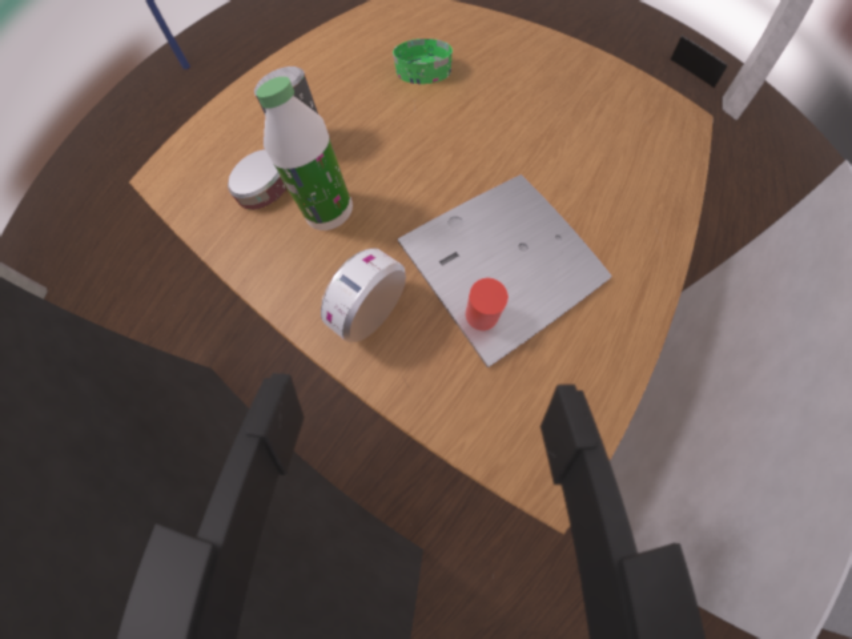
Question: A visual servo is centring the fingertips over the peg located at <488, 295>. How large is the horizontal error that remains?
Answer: 4 inches

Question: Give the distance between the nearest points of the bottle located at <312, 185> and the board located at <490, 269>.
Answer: 3 inches

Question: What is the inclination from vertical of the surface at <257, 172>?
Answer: 90°

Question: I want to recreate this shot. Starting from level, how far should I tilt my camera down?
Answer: 72°

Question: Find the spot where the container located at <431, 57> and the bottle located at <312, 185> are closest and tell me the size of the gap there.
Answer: 10 inches

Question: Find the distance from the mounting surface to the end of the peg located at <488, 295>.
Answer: 2 inches

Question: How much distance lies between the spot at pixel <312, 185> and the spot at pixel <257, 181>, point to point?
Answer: 5 inches

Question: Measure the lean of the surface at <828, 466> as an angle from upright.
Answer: 0°

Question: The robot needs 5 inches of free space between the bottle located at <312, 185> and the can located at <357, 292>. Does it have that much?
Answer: no

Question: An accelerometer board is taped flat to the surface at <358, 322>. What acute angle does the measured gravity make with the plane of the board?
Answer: 1°

